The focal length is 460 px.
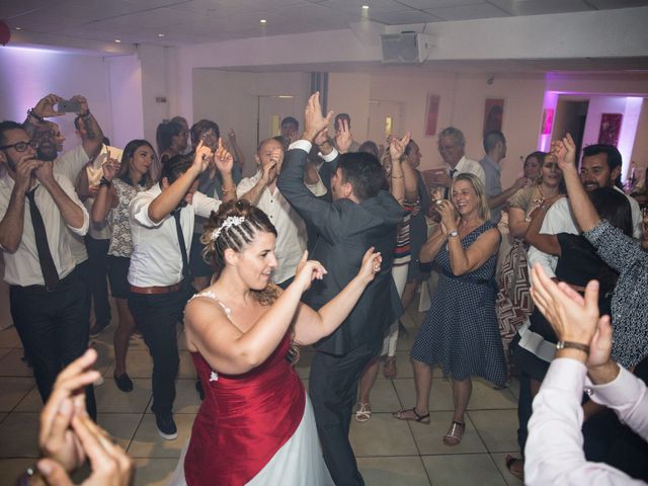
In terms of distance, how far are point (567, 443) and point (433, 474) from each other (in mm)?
1910

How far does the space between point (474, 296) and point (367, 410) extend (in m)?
1.13

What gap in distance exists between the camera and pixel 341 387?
2455mm

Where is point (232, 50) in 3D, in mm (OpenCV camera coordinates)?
(-1325, -2790, 6699)

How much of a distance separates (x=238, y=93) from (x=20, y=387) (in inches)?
230

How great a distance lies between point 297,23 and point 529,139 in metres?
7.13

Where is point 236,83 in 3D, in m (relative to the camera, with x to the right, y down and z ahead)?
(-1.48, -2.69, 7.81)

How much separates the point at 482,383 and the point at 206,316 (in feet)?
9.20

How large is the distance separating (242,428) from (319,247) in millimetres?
1079

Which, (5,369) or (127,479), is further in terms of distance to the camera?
(5,369)

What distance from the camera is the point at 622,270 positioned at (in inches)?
74.3

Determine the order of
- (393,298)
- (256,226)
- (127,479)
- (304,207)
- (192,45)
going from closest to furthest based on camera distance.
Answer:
1. (127,479)
2. (256,226)
3. (304,207)
4. (393,298)
5. (192,45)

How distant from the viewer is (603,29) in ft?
12.1

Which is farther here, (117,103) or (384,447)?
(117,103)

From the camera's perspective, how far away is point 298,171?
239 centimetres

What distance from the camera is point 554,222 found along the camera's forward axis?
2545mm

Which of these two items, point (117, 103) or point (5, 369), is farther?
point (117, 103)

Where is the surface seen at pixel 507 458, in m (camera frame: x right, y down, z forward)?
(1.11, 1.30, 2.80)

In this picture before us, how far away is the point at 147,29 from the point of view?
5.89m

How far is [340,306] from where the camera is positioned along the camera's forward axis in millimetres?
1972

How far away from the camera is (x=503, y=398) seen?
3.49 meters

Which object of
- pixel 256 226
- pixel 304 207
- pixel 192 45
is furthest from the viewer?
pixel 192 45

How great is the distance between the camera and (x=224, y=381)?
1634 mm
